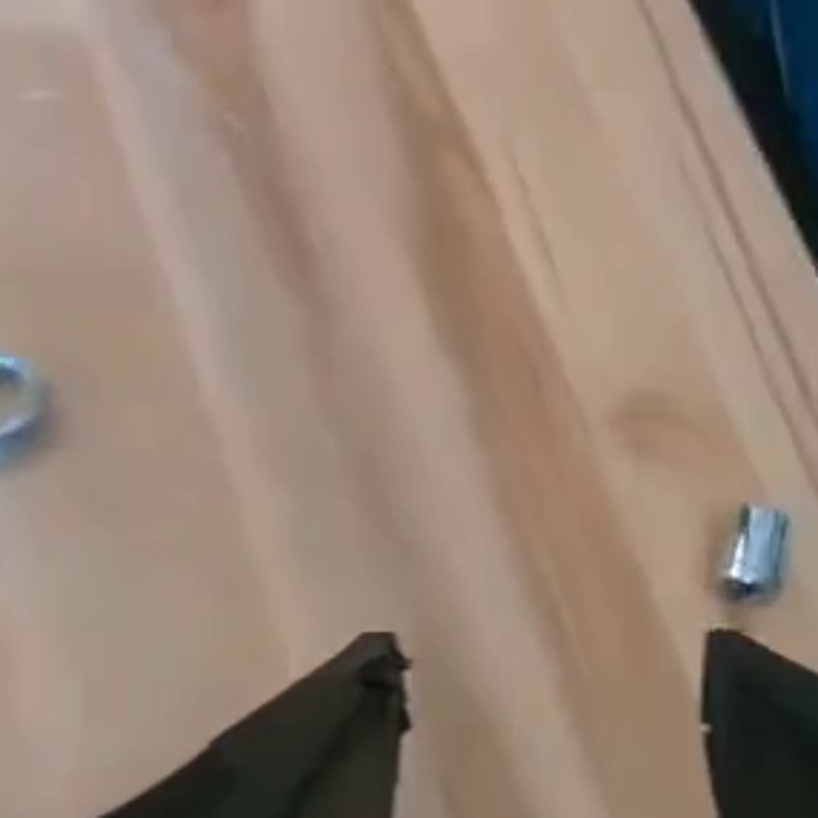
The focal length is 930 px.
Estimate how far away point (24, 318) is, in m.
0.194
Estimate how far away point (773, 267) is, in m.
0.268
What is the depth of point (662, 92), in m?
0.274
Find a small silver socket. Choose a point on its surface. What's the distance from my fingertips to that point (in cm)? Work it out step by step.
Where the fingertips would meet: at (563, 675), depth ≈ 11.0 cm
Small silver socket: at (753, 550), depth ≈ 23.4 cm
Forward = object depth - fingertip depth = 23.4 - 11.0 = 12.4 cm
Right of the fingertips ≈ 6.0 cm
Down from the fingertips ≈ -1.0 cm
Straight-line distance = √(forward² + right² + down²) = √(12.4² + 6.0² + (-1.0)²) = 13.8 cm
